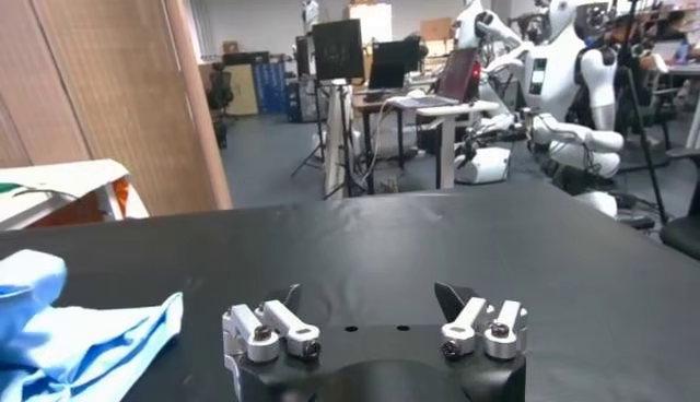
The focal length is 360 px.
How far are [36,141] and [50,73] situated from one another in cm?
41.0

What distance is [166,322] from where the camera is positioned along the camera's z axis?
1.349 ft

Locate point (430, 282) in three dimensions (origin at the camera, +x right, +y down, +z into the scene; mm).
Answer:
(103, 99, 473)

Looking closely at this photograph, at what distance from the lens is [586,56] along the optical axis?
1827 mm

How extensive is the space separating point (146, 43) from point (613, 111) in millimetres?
2513

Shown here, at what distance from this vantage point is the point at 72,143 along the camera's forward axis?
1.95m

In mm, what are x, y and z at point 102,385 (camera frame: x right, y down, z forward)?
(-238, 169, 339)

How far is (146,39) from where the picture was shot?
6.388ft

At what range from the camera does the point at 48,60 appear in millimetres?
1784

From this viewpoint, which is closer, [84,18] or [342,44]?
[84,18]

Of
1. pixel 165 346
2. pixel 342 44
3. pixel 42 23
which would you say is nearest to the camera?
pixel 165 346

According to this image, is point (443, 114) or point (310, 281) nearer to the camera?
point (310, 281)

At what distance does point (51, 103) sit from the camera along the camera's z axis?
1.87 meters

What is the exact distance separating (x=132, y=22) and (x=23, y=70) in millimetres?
587

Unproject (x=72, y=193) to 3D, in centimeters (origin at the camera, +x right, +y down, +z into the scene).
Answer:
(-83.6, -4.0, 106.6)

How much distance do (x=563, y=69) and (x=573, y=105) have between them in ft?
0.69

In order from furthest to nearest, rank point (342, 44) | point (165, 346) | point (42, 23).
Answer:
point (342, 44)
point (42, 23)
point (165, 346)

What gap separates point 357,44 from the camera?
2.46 meters

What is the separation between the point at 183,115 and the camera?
7.045 feet

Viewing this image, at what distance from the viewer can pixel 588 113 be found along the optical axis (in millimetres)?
1974

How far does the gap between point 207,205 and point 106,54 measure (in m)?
0.99

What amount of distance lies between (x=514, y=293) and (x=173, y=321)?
0.41 m
